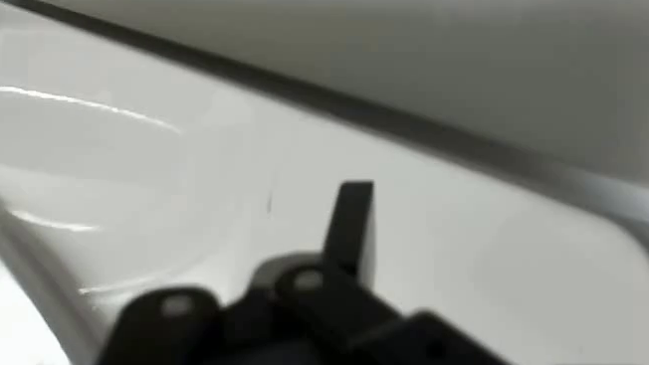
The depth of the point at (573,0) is 21.1 cm.
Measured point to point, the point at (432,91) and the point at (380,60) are 3.0 cm apart.
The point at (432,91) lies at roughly 24.8 cm from the camera.
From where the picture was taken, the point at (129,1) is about 41.3 cm away.
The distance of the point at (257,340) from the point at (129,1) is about 33.4 cm.
